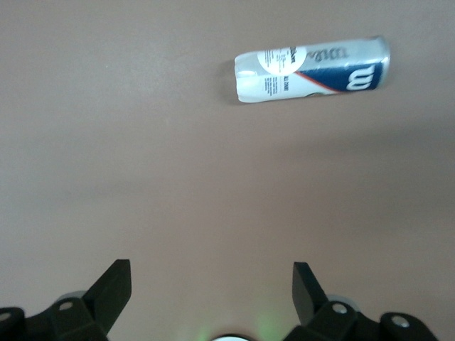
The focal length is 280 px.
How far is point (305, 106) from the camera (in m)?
0.474
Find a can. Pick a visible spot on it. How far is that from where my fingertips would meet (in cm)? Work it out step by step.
Where the fingertips would meet: at (212, 277), depth ~ 16.4 cm
Can: at (342, 67), depth ~ 38.2 cm
Forward = object depth - fingertip depth = 38.2 - 16.4 = 21.8 cm
Right of the fingertips ~ 16.7 cm
Down from the fingertips ~ -21.1 cm
Total distance = sqrt(forward**2 + right**2 + down**2) = sqrt(21.8**2 + 16.7**2 + (-21.1)**2) = 34.6 cm
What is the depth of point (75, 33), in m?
0.464
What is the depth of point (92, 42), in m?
0.467
